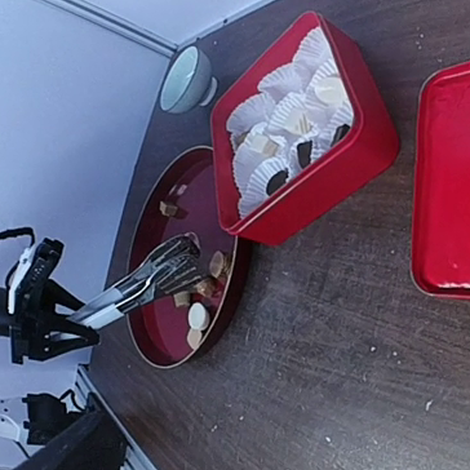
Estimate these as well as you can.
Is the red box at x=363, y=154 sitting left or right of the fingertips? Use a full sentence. To center on the red box at x=363, y=154, the arm must translate right.
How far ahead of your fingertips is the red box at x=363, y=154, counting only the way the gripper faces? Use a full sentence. Depth-wise, along the approach, the red box at x=363, y=154 lies in front of the fingers by 27.5 centimetres.
